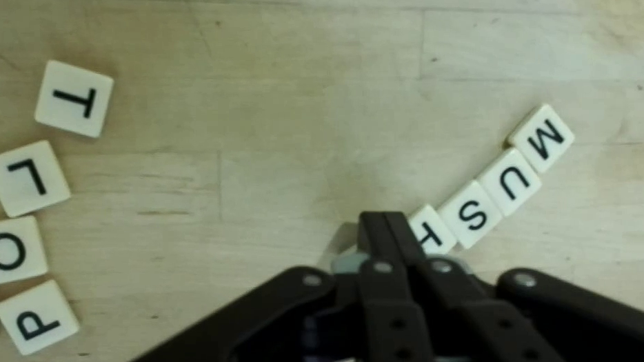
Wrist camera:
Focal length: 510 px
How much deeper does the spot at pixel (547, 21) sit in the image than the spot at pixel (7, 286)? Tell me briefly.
The spot at pixel (547, 21) is 1.4 inches farther back.
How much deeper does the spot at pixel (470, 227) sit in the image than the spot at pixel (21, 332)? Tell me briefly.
The spot at pixel (470, 227) is 1.4 inches farther back.
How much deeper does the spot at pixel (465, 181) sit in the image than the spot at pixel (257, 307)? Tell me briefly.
The spot at pixel (465, 181) is 3.0 inches farther back.
